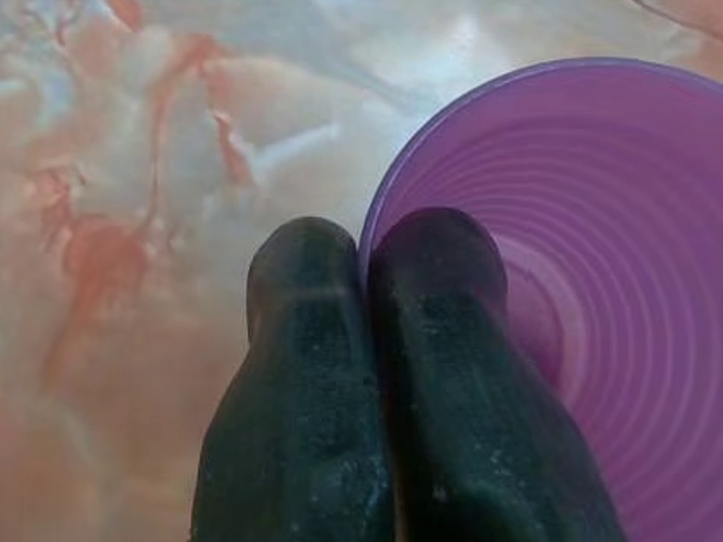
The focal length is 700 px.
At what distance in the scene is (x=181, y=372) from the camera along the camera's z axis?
179 millimetres

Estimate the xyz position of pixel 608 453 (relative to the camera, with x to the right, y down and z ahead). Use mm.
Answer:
(48, 36, 142)

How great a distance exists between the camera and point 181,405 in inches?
6.89

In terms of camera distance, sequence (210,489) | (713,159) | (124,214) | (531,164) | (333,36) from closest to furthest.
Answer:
(210,489)
(713,159)
(531,164)
(124,214)
(333,36)

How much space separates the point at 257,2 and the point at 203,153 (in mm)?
68

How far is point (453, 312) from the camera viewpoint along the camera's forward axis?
74 mm

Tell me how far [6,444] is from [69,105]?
0.359ft

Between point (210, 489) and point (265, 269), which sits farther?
point (265, 269)

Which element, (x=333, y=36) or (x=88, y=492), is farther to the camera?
(x=333, y=36)

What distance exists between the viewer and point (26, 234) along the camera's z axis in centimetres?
19.7

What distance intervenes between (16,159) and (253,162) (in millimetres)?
76

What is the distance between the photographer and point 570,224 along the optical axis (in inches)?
5.67

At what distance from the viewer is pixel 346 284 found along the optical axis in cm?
8.4

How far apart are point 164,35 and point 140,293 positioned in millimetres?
100

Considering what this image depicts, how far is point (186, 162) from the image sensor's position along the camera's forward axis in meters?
0.21

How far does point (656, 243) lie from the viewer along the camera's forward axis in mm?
132

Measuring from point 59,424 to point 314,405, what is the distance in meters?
0.13

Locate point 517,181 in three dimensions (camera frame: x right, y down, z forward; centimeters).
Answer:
(3.0, -1.8, 13.6)

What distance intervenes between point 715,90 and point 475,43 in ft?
0.47

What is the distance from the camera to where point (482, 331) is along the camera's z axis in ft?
0.23

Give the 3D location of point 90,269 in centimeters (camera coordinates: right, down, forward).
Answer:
(-7.7, 0.0, 19.2)

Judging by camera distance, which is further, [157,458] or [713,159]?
[157,458]

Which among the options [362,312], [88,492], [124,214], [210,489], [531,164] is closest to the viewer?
[210,489]
